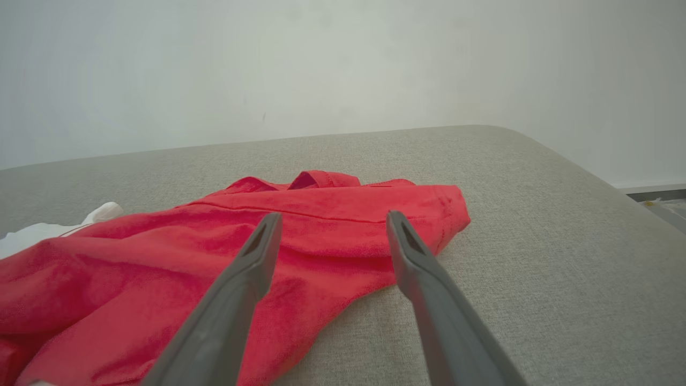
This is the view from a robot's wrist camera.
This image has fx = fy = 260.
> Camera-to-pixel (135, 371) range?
approximately 5.3 inches
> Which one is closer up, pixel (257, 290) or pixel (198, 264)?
pixel (257, 290)
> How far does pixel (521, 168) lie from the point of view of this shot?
approximately 12.5 inches
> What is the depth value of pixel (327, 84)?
approximately 22.5 inches
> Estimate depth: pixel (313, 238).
approximately 7.4 inches
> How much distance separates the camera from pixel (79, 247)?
approximately 6.2 inches
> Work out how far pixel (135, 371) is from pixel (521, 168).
approximately 15.7 inches
